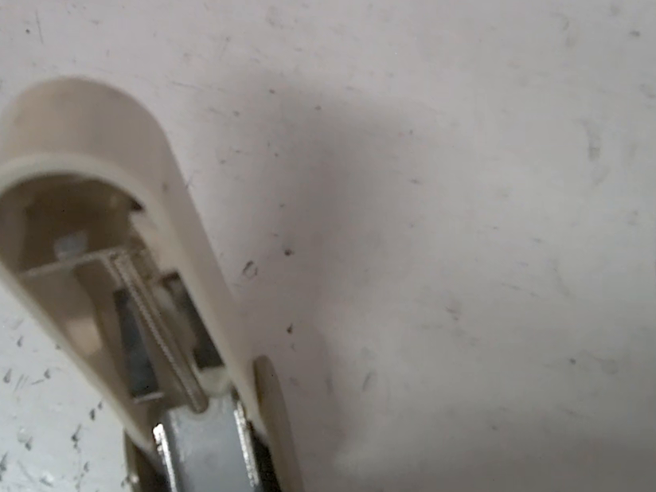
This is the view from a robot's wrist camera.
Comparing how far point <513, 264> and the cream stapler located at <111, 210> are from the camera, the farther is point <513, 264>.
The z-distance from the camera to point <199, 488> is 9.3 centimetres.
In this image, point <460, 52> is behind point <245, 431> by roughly 3.8 centimetres.
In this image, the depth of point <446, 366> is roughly 11.8 centimetres.
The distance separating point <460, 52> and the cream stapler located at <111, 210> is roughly 9.5 centimetres.
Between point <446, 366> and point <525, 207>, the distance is 3.8 centimetres.
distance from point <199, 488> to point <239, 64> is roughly 8.9 centimetres
